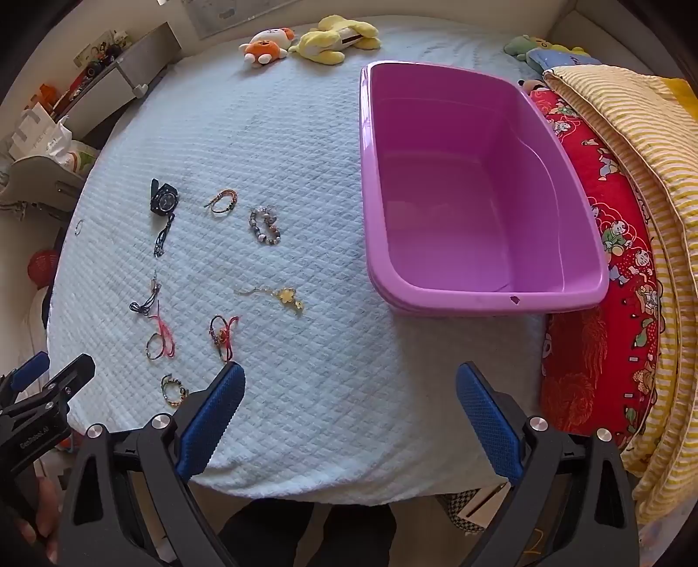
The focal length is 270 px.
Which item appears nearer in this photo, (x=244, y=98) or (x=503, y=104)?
(x=503, y=104)

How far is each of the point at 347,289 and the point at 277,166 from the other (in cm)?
27.2

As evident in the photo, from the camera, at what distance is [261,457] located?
12.80 inches

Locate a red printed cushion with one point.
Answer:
(611, 271)

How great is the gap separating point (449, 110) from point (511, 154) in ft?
0.399

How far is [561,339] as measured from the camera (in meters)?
0.278

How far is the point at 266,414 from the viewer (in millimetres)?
344

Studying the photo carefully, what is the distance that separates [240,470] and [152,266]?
40.3cm

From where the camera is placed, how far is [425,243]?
389mm

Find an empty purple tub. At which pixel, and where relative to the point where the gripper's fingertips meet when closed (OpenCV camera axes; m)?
[475, 196], offset (0.214, -0.212, 0.276)

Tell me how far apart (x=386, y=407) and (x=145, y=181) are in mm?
723

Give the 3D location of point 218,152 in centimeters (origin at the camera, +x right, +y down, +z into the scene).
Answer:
(-28.6, -31.4, 46.8)

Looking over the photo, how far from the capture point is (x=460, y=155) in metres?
0.421

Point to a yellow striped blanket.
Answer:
(632, 144)

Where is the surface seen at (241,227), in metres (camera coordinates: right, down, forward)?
(-0.185, -0.120, 0.415)

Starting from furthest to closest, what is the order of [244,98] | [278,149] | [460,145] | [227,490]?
[244,98] > [278,149] > [460,145] > [227,490]

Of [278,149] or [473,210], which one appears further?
[278,149]

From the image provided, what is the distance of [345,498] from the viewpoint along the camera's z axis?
1.024 ft

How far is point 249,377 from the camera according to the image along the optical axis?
360 millimetres

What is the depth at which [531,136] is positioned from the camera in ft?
0.867
